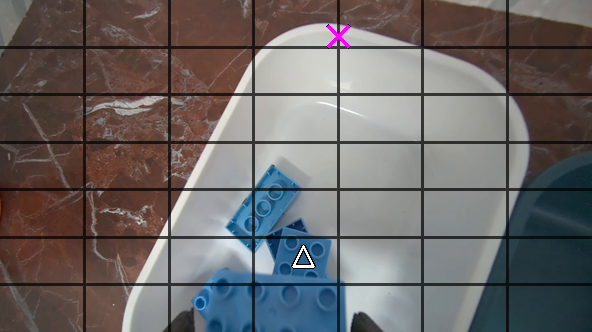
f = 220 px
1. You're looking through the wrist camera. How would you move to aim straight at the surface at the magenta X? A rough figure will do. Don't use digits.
four centimetres to the right, then eleven centimetres up
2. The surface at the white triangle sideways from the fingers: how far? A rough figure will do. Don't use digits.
two centimetres to the right
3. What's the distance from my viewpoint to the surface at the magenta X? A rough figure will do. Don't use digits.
fourteen centimetres
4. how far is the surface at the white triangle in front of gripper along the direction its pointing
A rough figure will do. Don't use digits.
five centimetres
